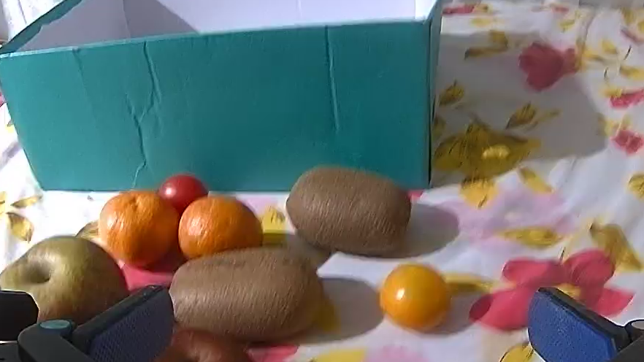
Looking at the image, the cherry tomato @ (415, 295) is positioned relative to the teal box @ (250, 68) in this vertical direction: down.
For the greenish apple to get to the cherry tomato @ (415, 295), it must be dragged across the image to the right.
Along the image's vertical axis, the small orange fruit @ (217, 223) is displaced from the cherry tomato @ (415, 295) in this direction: up.
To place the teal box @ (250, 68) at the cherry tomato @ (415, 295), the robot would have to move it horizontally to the right in the image.
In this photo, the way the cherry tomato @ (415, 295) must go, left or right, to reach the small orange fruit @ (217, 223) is left.
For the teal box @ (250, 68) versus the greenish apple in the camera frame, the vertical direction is up.
